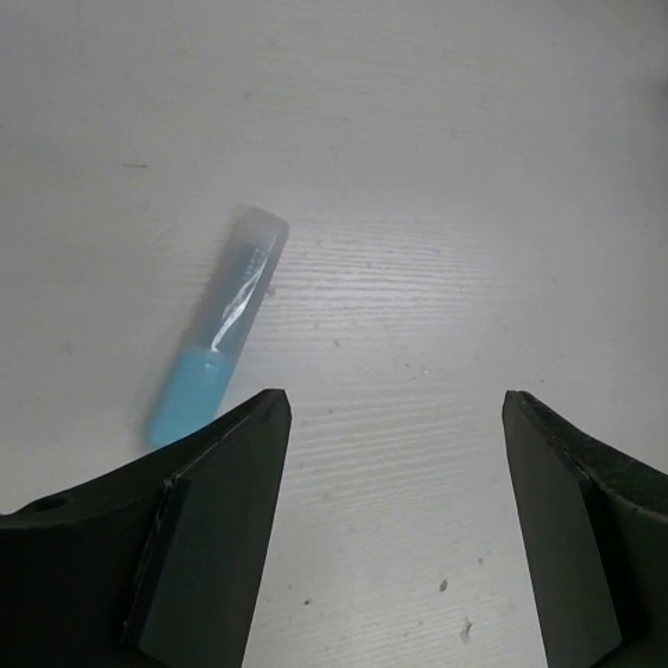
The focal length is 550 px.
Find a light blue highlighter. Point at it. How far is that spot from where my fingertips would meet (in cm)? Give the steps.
Where the fingertips would meet: pixel (394, 401), depth: about 14.9 cm
Light blue highlighter: pixel (212, 347), depth: about 24.2 cm
Forward = object depth - fingertip depth = 24.2 - 14.9 = 9.3 cm
Right of the fingertips: about -8.5 cm
Down from the fingertips: about -1.4 cm
Straight-line distance = sqrt(forward^2 + right^2 + down^2) = sqrt(9.3^2 + (-8.5)^2 + (-1.4)^2) = 12.7 cm
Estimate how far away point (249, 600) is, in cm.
11.7
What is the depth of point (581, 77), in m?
0.372
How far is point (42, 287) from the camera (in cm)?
22.5
